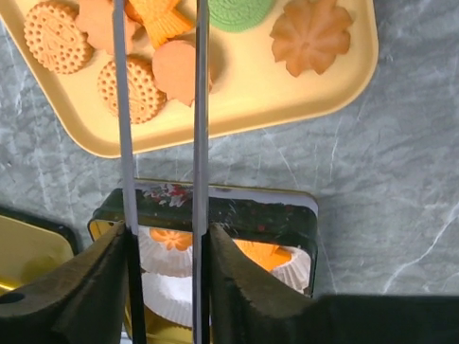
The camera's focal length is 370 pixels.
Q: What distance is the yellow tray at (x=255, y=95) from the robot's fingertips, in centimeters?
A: 12.9 centimeters
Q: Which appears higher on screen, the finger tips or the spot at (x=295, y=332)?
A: the finger tips
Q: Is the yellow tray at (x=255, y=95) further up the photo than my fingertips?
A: yes
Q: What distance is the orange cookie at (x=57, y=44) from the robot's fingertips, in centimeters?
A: 17.2 centimeters
